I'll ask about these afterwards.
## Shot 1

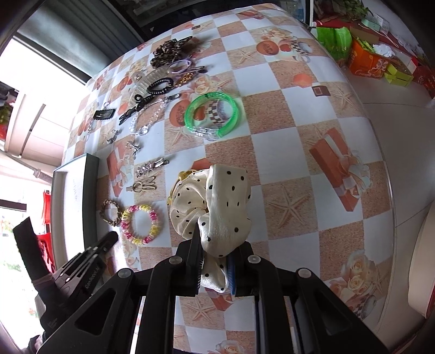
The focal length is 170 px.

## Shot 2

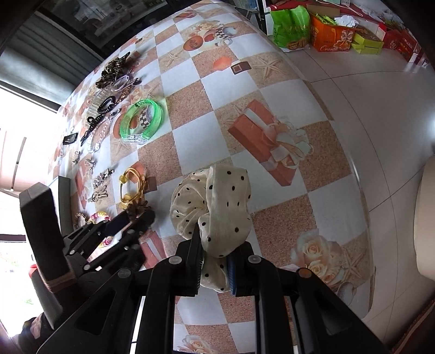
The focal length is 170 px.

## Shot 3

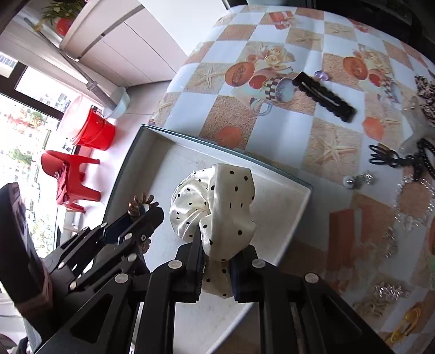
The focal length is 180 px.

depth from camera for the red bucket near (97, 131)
Around 111.3 centimetres
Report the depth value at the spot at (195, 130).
Around 22.1 centimetres
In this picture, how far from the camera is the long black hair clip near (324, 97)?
Around 16.3 centimetres
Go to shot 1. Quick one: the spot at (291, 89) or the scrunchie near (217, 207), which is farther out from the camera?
The spot at (291, 89)
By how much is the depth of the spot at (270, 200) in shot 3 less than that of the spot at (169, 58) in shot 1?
8.9 centimetres
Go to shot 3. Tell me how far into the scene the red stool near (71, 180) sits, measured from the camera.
Around 97.9 centimetres
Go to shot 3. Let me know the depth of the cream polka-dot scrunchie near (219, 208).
Around 8.8 centimetres
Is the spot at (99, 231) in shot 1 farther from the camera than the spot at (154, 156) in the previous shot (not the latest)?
Yes
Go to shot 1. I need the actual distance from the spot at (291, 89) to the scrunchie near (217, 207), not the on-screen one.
Around 21.9 centimetres
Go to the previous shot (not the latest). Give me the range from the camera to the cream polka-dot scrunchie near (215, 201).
Around 8.6 centimetres
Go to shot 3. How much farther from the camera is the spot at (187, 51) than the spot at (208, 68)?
Around 31.7 centimetres
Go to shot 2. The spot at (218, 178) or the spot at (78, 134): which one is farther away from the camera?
The spot at (78, 134)
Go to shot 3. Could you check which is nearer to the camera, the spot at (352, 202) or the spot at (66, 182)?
The spot at (352, 202)
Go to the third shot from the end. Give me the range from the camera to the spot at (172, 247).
Around 21.6 centimetres
